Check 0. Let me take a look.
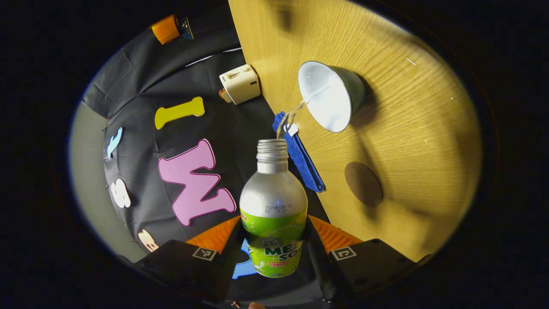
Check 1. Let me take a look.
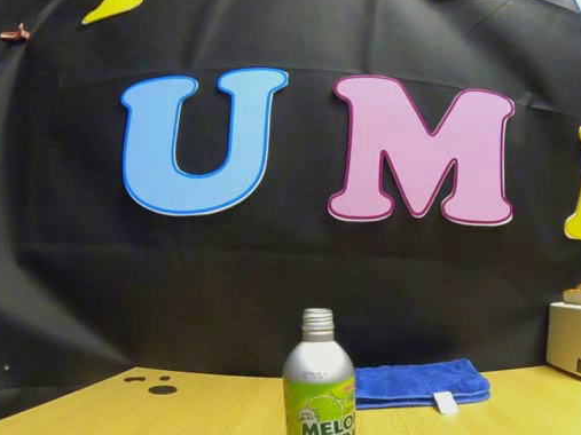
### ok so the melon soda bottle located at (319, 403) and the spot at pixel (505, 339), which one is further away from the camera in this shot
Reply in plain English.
Looking at the melon soda bottle located at (319, 403) and the spot at pixel (505, 339), the one further back is the spot at pixel (505, 339).

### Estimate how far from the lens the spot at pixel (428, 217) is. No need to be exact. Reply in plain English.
The depth at the spot at pixel (428, 217) is 23 inches.

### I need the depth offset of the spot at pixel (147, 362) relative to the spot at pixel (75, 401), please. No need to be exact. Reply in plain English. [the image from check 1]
The depth gap between the spot at pixel (75, 401) and the farther spot at pixel (147, 362) is 7 inches.

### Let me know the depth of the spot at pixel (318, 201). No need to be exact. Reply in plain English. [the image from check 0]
The camera sees the spot at pixel (318, 201) at a depth of 19 inches.

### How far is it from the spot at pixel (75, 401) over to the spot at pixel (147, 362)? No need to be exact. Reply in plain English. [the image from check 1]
The real-world distance between the spot at pixel (75, 401) and the spot at pixel (147, 362) is approximately 8 inches.

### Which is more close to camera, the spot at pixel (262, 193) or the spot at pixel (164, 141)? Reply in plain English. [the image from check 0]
Measured from the camera, the closer of the spot at pixel (262, 193) and the spot at pixel (164, 141) is the spot at pixel (262, 193).

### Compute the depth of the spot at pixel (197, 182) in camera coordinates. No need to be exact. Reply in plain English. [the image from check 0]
From the lens, the spot at pixel (197, 182) is about 17 inches away.

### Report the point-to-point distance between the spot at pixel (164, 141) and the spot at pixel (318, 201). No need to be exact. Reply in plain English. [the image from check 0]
The spot at pixel (164, 141) and the spot at pixel (318, 201) are 28 inches apart.

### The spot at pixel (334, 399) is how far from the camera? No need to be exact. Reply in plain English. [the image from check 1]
The depth at the spot at pixel (334, 399) is 10 inches.

